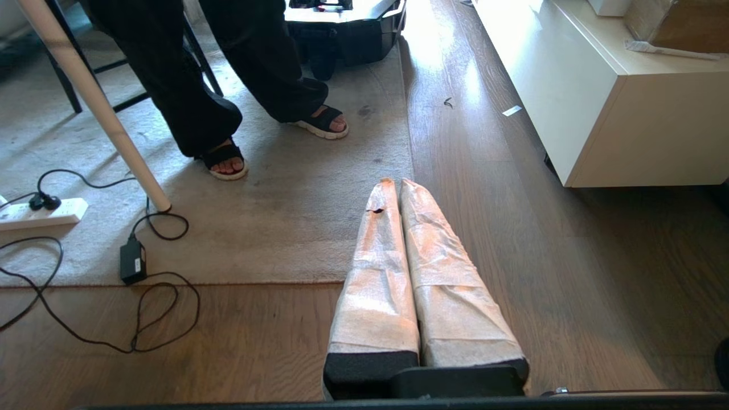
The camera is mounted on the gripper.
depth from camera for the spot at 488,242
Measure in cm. I'd say 96.5 cm.
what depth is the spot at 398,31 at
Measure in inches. Roughly 66.5 in.
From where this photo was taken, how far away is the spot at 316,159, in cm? The spot at 316,159 sits about 120.8 cm away.
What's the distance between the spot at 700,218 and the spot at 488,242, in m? I'd say 0.590 m.
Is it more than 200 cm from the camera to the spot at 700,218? No.
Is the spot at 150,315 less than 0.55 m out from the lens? No.
